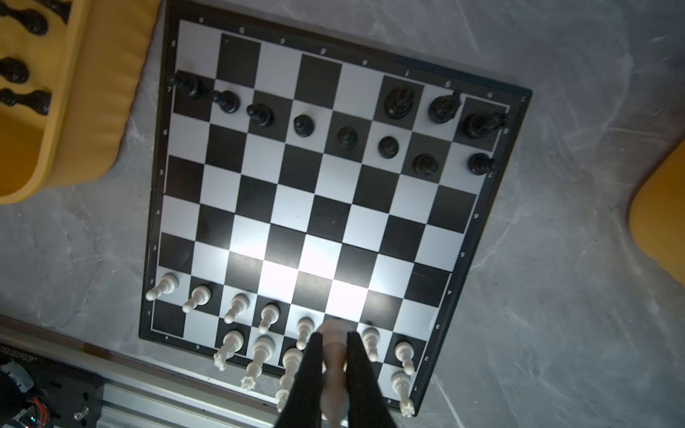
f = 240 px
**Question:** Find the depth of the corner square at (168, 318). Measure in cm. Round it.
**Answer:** about 23 centimeters

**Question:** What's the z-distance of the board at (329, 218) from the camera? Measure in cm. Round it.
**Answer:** about 20 centimeters

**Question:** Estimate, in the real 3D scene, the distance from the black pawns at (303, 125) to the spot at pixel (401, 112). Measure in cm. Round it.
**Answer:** about 7 centimeters

